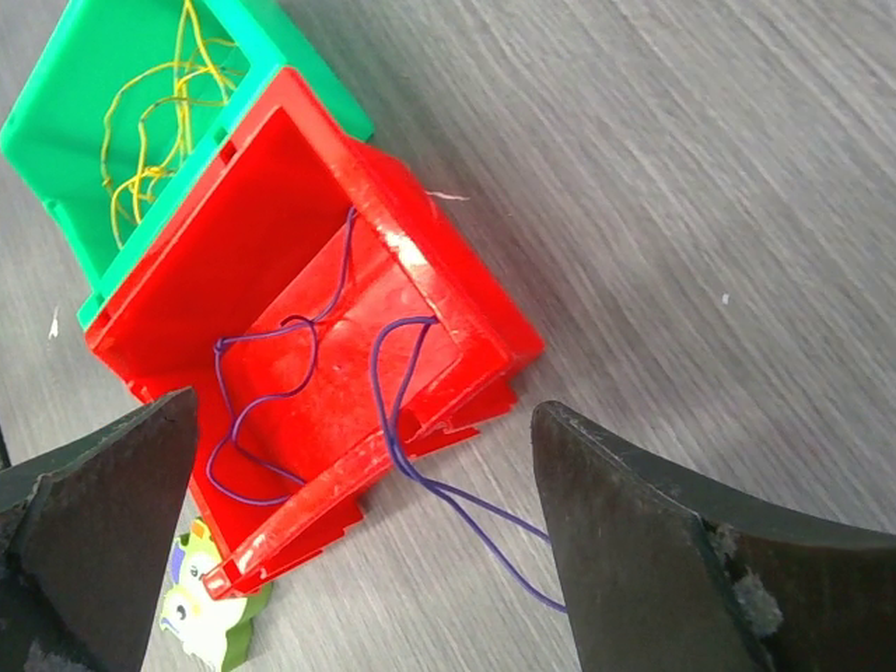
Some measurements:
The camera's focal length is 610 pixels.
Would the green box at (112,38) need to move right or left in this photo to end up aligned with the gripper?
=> Right.
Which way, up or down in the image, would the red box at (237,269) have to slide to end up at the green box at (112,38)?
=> Up.
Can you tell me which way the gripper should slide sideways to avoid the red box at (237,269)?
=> Right.
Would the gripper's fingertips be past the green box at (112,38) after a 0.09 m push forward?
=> Nope.
